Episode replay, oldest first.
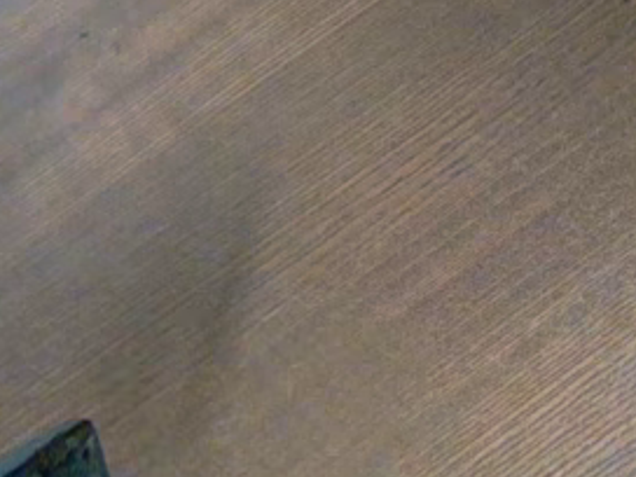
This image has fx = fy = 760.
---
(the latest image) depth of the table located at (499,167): about 338 mm
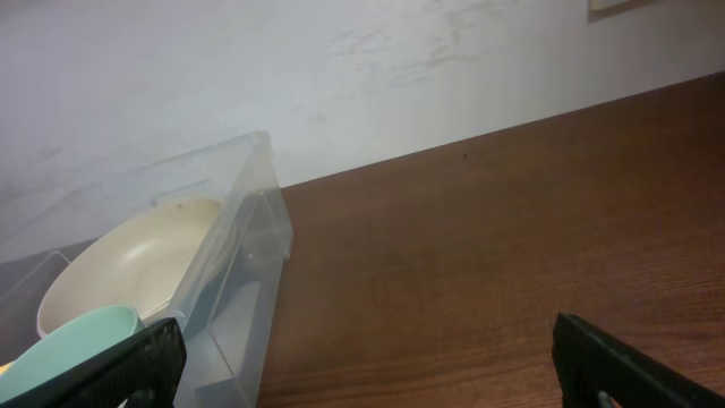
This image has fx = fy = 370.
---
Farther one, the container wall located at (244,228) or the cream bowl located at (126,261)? the cream bowl
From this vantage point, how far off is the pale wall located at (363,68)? about 552 mm
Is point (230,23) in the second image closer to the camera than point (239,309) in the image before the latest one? no
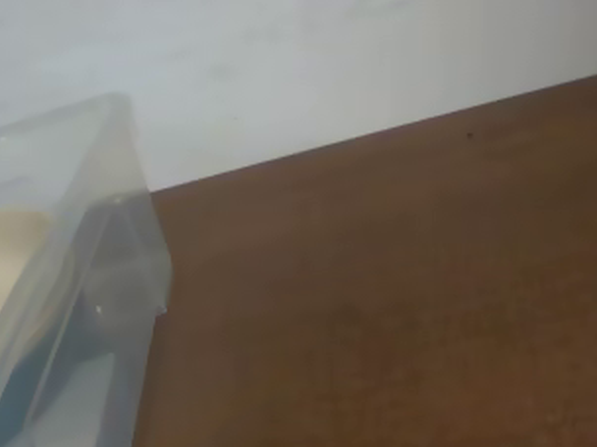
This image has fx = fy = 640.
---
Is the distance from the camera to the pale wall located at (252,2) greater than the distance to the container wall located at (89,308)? yes
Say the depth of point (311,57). about 582 mm
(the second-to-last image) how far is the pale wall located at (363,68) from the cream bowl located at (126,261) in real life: about 414 mm
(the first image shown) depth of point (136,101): about 408 mm
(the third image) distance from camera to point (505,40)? about 579 mm
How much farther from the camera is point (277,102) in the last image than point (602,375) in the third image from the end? 304 mm
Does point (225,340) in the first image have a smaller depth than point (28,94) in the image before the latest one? yes
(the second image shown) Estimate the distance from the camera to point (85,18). about 515 mm
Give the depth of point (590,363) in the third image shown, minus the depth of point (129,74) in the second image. -240 mm
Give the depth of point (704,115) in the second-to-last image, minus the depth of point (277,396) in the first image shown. 129 mm
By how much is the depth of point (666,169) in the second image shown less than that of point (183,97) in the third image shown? 204 mm
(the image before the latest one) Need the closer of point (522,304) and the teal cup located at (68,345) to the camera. the teal cup located at (68,345)
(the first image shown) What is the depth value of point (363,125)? about 365 mm
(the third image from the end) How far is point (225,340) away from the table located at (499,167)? about 145 mm
